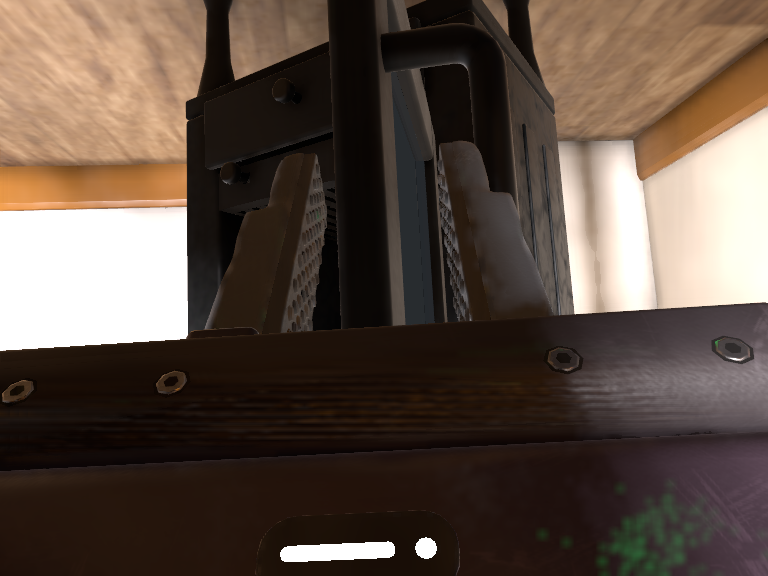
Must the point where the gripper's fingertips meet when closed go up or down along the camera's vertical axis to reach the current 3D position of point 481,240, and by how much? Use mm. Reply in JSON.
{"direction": "down", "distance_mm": 21}

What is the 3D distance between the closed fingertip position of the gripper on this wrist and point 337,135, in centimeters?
4.5

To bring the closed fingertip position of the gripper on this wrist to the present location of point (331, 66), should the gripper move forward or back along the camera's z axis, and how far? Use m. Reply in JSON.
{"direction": "forward", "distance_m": 0.041}

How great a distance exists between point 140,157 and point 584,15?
3.134 ft

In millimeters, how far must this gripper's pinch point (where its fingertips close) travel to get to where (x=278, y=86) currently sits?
465

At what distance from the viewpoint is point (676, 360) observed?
2.76 inches

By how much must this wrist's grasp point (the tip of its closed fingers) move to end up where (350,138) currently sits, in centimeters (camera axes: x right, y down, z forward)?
(-1.1, -2.1, 3.5)

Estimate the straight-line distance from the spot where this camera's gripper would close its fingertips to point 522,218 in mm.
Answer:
428

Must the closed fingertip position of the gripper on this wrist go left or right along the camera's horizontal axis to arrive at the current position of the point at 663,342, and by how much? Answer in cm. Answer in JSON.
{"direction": "right", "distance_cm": 3.7}

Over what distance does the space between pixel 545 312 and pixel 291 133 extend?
546mm

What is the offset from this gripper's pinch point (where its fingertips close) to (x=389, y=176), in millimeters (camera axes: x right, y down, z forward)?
(3, -10, 46)

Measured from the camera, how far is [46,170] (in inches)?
50.99

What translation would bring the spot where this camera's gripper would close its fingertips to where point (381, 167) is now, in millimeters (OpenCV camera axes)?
(0, -11, 34)

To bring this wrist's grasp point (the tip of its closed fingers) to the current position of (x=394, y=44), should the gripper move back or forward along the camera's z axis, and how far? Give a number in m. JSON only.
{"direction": "forward", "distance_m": 0.048}

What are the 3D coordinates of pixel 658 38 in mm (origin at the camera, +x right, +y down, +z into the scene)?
(436, -396, 903)

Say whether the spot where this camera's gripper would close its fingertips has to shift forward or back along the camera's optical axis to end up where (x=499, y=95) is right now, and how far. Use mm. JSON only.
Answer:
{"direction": "forward", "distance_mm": 40}

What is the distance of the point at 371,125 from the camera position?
196 millimetres

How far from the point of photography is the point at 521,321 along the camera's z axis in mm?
78

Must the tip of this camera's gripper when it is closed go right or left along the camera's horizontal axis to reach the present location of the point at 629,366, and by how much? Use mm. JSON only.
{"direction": "right", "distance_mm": 31}
